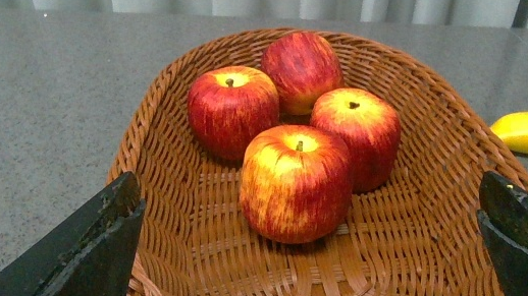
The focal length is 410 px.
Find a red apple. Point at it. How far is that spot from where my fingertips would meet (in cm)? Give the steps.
Where the fingertips would meet: at (301, 177), depth ≈ 10.2 cm
Red apple: at (232, 102), depth ≈ 29.1 cm
Forward = object depth - fingertip depth = 29.1 - 10.2 = 18.9 cm
Right of the fingertips ≈ -3.2 cm
Down from the fingertips ≈ -1.4 cm
Distance = √(forward² + right² + down²) = √(18.9² + (-3.2)² + (-1.4)²) = 19.2 cm
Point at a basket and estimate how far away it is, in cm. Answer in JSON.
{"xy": [405, 264], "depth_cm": 24.4}
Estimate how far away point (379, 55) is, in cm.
39.1
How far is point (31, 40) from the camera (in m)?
0.561
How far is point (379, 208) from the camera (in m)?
0.286
